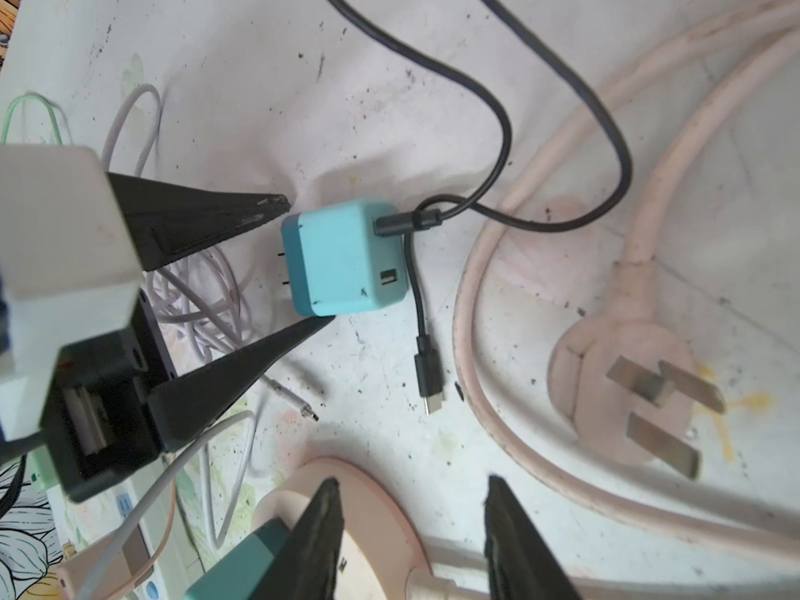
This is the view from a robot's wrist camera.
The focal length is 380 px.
From the camera, which is not to the left of the other, the plug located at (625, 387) or the teal charger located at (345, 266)?
the plug
Looking from the camera, where would a wedge on the teal charger stop it from drifting sideways into the plug, left or right?
right
